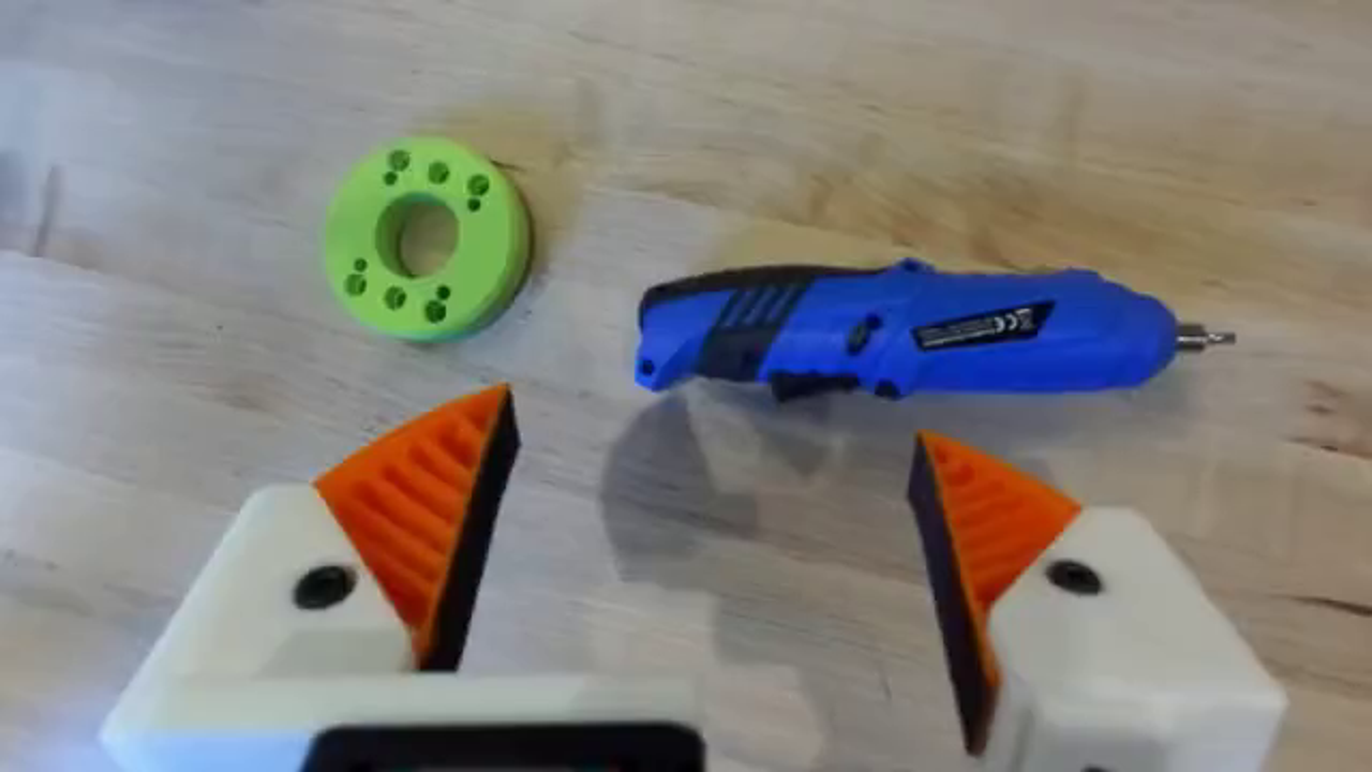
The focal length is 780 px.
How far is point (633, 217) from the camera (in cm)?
34.8
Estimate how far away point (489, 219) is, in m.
0.335
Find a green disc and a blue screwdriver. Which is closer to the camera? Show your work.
Green disc: pixel (421, 172), depth: about 34.0 cm
Blue screwdriver: pixel (897, 331), depth: about 28.7 cm
Depths: 28.7 < 34.0
Closer: blue screwdriver
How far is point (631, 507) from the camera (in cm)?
33.9
